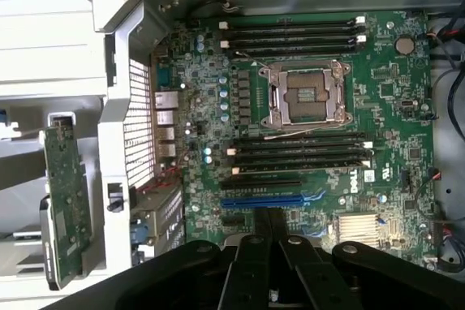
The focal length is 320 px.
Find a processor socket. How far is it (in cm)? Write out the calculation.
Location: (305, 88)
Edges: (269, 96), (343, 93)
Size in the image = sqrt((343 - 269)^2 + (96 - 93)^2) = 74 px
Physical size: about 8.2 cm
Depth = focal length * physical size / size in the image = 320 * 8.2 / 74 = 35.5 cm
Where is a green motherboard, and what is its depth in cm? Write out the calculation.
Location: (345, 171)
Edges: (175, 142), (432, 137)
Size in the image = sqrt((432 - 175)^2 + (142 - 137)^2) = 257 px
Physical size: about 28.8 cm
Depth = focal length * physical size / size in the image = 320 * 28.8 / 257 = 35.9 cm
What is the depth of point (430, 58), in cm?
36.0
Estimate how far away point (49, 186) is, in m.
0.294
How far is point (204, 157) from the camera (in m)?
0.355
